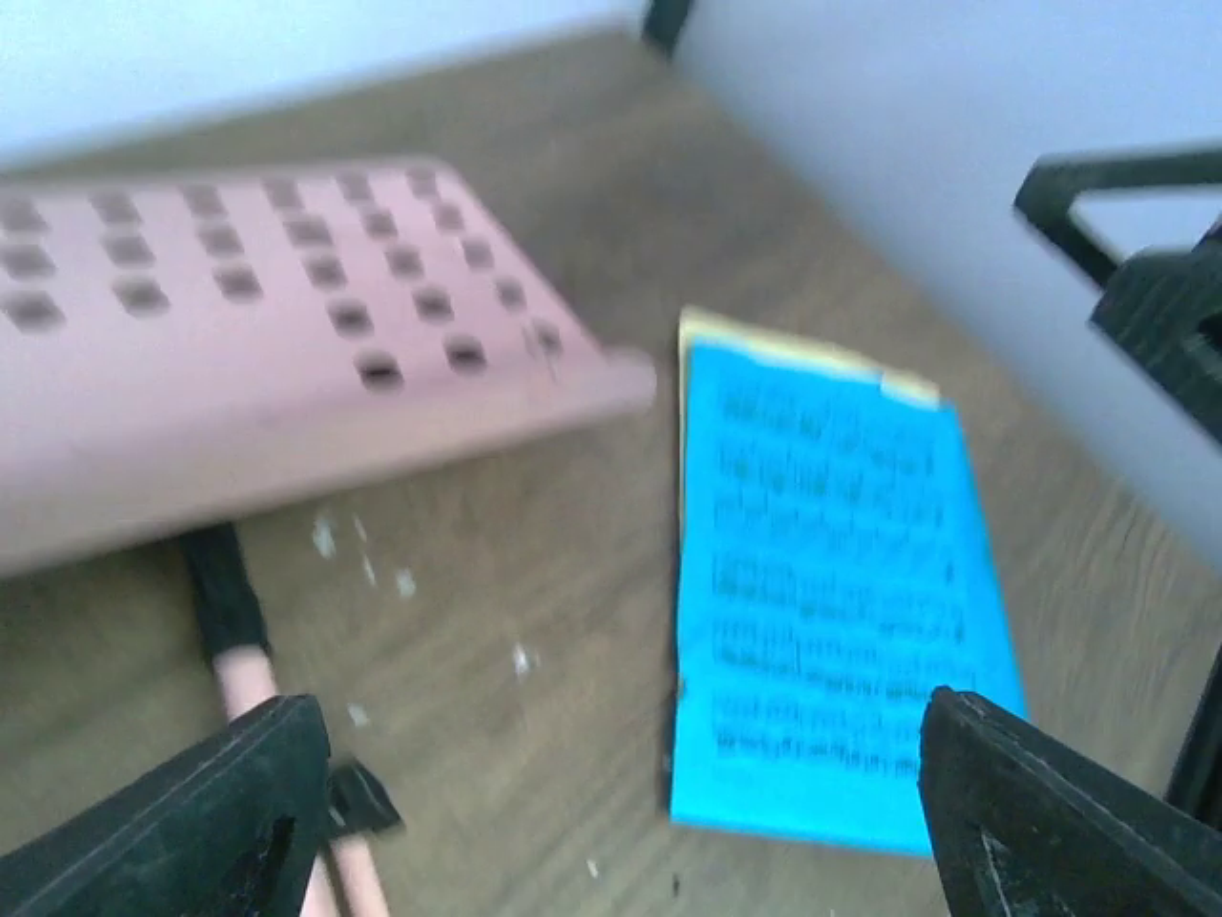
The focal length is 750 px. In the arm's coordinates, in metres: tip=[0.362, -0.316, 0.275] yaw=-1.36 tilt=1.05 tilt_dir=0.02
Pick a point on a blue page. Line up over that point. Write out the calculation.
Blue page: at (837, 583)
Spot straight below the gripper: (425, 888)
Error right in the image ≈ 0.216 m
Error up in the image ≈ 0.160 m
Image right, in the arm's axes = (cos(yaw), sin(yaw)) = (cos(-1.36), sin(-1.36)) = (0.209, -0.978)
Image up, in the arm's axes = (-sin(yaw), cos(yaw)) = (0.978, 0.209)
Move = error right × image right + error up × image up = 0.216 × (0.209, -0.978) + 0.160 × (0.978, 0.209) = (0.202, -0.178) m
Goal = tip + move = (0.362, -0.316) + (0.202, -0.178) = (0.564, -0.494) m
Distance to move = √(0.202² + (-0.178)²) = 0.269 m
Lined up before moving (within 0.02 m)? 0.269 ≥ 0.02, so no
